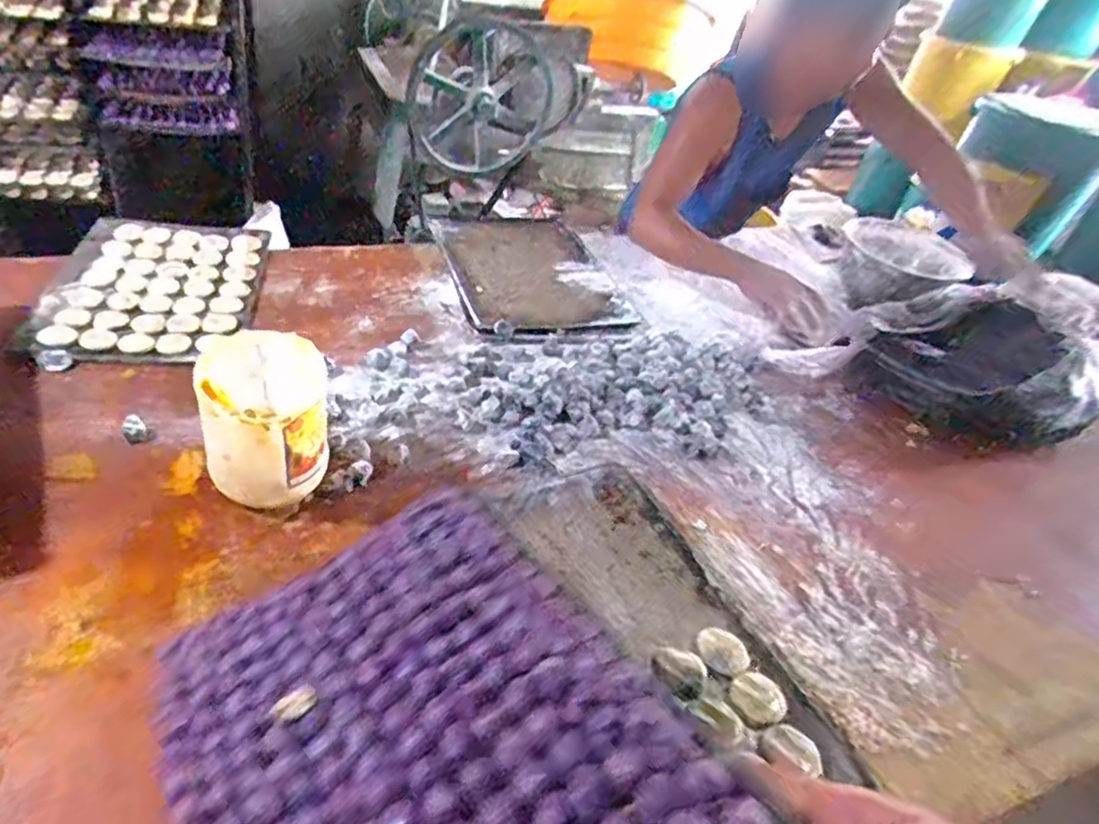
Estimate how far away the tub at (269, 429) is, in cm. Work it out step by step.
Edges: (261, 329), (261, 509)
True size ≈ 22.0 cm
Size in the image = 509 - 329 = 180 px
Focal length ≈ 650 px
Distance from the camera = focal length · true size / size in the image = 650 · 22.0 / 180 = 79.4 cm
